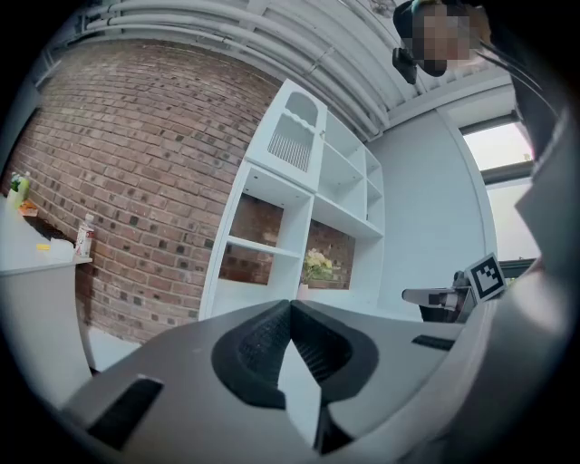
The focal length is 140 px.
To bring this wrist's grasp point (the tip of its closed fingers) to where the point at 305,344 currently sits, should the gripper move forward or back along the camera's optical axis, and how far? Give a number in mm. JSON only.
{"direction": "back", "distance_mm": 28}

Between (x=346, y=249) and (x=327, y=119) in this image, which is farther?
(x=346, y=249)

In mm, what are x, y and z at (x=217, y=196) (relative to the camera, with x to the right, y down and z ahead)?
(-357, -168, 620)

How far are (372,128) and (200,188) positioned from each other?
1.745 m

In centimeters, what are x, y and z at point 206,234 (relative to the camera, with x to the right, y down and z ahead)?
(-39.0, 2.0, 58.5)

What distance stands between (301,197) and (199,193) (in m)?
0.482

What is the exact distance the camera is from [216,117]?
61.7cm

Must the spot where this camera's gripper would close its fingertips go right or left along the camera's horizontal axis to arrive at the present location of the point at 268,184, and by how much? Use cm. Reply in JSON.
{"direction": "left", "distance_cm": 8.5}

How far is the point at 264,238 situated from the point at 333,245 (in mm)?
569

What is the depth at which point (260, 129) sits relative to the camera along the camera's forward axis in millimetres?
416

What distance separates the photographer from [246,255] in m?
0.675

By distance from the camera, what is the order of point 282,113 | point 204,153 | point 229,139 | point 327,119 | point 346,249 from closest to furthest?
point 282,113 → point 204,153 → point 229,139 → point 327,119 → point 346,249

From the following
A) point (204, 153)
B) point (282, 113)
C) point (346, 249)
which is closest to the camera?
point (282, 113)

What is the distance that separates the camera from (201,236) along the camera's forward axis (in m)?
0.572

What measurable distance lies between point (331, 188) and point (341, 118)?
3.496ft

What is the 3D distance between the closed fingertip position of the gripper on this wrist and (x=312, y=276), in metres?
0.569

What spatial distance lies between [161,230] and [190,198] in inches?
7.77

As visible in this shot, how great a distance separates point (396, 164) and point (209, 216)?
5.866 feet

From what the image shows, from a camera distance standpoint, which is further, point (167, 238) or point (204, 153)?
point (204, 153)

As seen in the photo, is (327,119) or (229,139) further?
(327,119)

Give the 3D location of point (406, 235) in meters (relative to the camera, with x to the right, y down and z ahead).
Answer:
(1.041, 0.045, 0.991)

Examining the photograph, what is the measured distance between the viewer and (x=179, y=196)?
52.7 centimetres

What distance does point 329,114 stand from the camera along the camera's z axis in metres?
0.687

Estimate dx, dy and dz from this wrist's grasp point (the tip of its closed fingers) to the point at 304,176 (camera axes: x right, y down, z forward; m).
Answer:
(0.048, -0.257, 0.383)

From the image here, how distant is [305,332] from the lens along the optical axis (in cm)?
8.3

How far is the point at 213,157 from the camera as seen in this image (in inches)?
24.16

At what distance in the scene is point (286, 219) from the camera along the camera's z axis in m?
0.636
